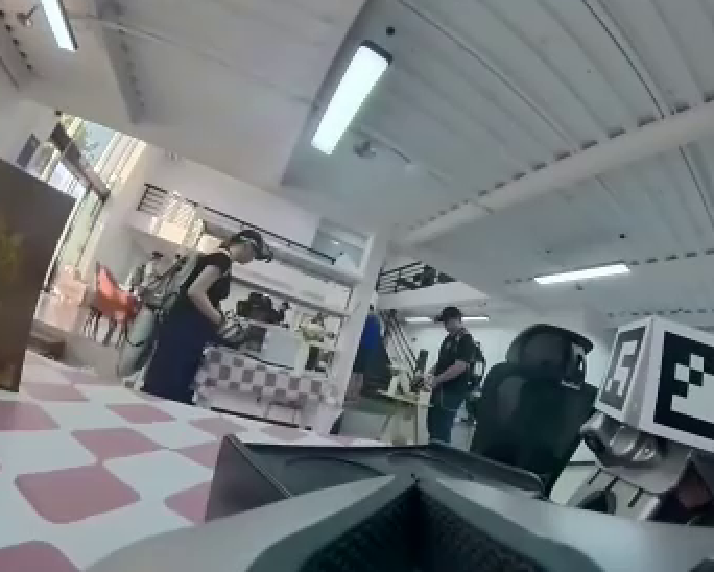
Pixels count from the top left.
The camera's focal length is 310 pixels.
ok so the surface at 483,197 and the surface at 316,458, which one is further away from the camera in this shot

the surface at 483,197

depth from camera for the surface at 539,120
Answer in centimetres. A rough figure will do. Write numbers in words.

one hundred ninety-nine centimetres

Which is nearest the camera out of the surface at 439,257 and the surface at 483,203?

the surface at 483,203

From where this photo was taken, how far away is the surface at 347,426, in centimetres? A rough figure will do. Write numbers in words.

three hundred seventy-one centimetres

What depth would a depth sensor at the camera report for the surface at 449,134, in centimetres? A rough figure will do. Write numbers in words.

two hundred fifty-two centimetres

